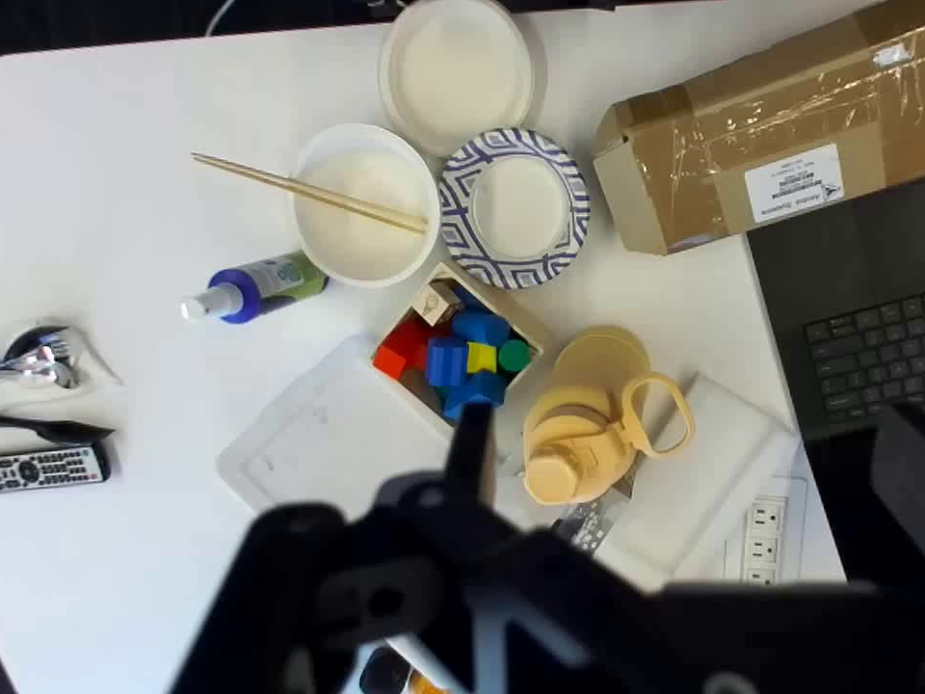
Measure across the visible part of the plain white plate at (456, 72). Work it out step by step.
Actual size ≈ 14.7 cm
Edge pixels: (383, 98), (524, 40)
Apparent size = √((524 - 383)² + (98 - 40)²) = 152 px
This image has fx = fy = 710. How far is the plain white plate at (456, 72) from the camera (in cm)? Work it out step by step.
Distance = focal length · actual size / apparent size = 710 · 14.7 / 152 = 68.7 cm
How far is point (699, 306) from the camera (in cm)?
71.3
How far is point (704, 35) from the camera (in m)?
0.645
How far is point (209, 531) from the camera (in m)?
0.892
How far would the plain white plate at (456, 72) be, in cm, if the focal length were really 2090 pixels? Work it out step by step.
Distance = focal length · actual size / apparent size = 2090 · 14.7 / 152 = 202.1 cm
